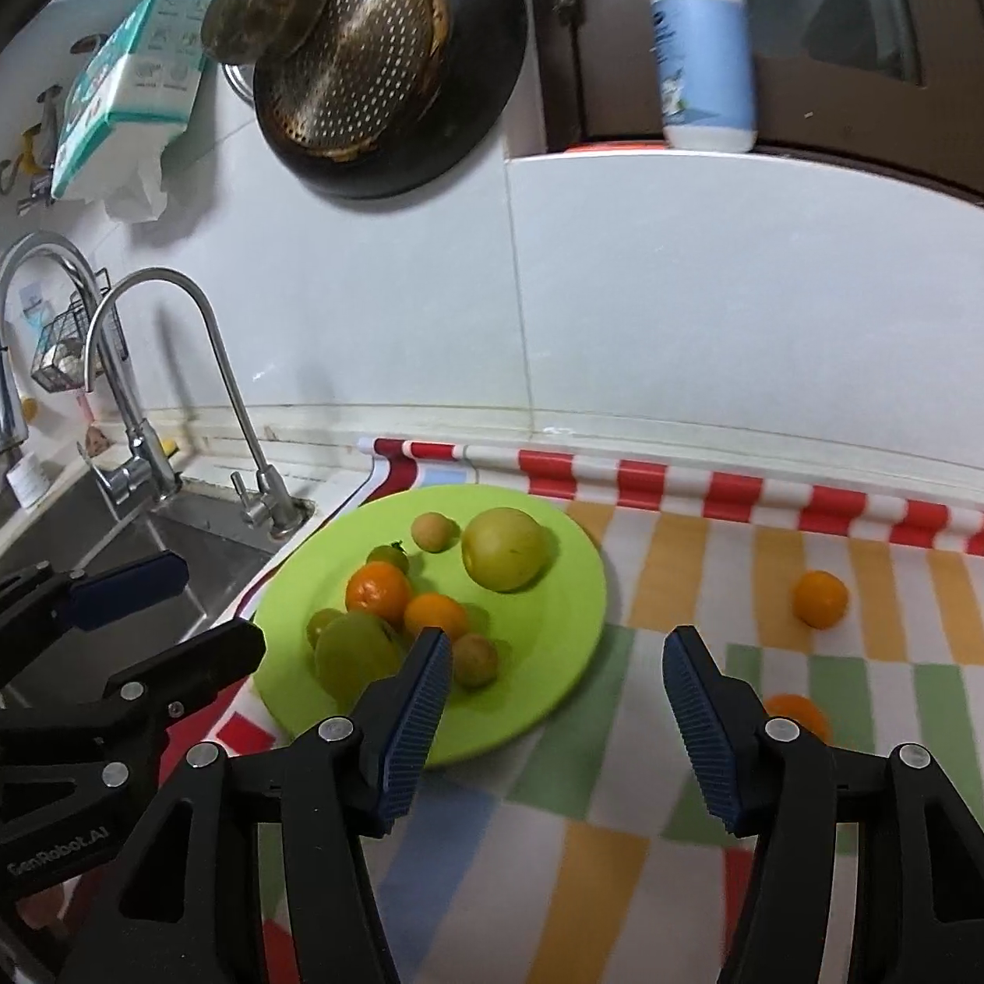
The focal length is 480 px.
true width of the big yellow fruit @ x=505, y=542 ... 49 mm
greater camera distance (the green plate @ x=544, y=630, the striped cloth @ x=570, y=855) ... The green plate
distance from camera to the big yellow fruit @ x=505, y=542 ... 262 mm
